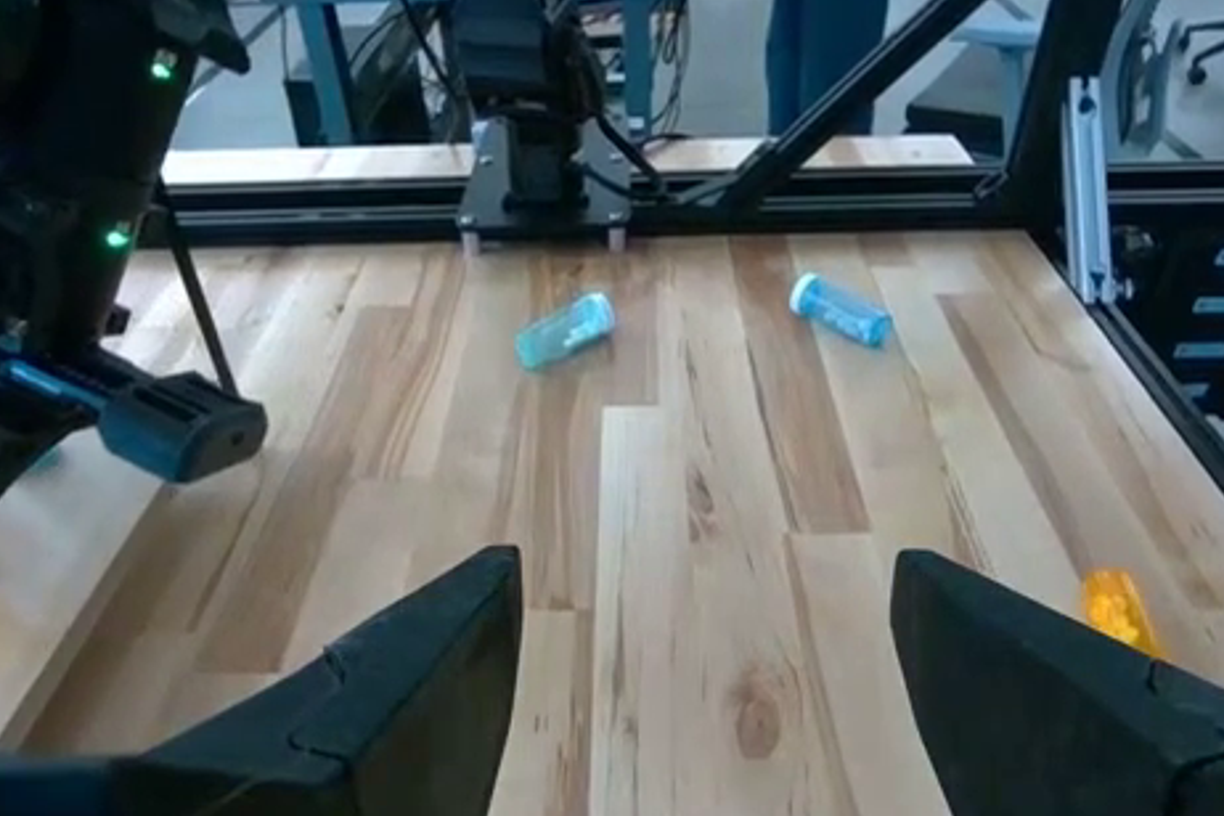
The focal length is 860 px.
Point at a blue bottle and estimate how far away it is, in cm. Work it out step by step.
Position in the image: (819, 300)
Endpoints: (794, 287), (887, 333)
Size in the image = √((887 − 794)² + (333 − 287)²) = 104 px
True size ≈ 6.6 cm
Depth = focal length × true size ÷ size in the image = 860 × 6.6 ÷ 104 = 54.6 cm
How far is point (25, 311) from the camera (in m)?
0.285
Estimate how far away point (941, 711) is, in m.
0.093
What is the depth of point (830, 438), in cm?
46.4
